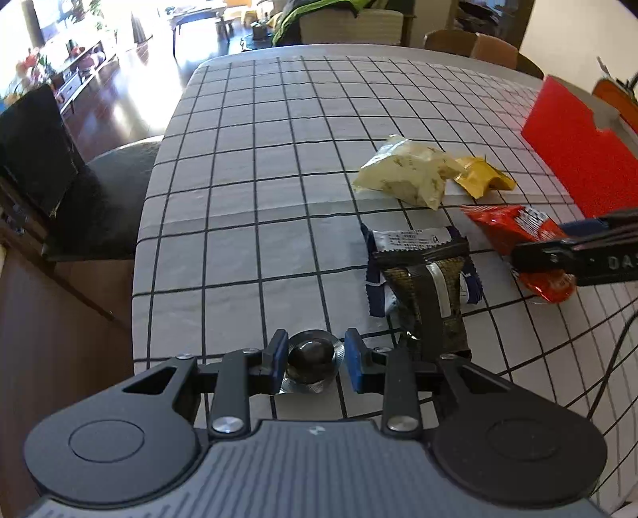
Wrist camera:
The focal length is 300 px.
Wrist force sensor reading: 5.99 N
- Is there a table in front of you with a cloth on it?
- Yes, there is a table covered with a cloth in front of you.
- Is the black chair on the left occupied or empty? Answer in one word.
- Empty
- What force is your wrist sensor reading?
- 5.99 N
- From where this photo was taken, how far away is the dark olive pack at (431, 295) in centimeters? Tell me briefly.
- Around 14.2 cm.
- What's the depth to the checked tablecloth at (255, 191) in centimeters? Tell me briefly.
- Roughly 23.5 cm.
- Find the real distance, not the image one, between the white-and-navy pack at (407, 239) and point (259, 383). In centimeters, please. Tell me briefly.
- Around 13.9 cm, point to point.
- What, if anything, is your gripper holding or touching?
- Your jaws are on either side of a small round dark object with a silvery rim, but it isn't clear whether they are gripping it.
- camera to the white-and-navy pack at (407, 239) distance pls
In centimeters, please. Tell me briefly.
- Depth: 19.4 cm.
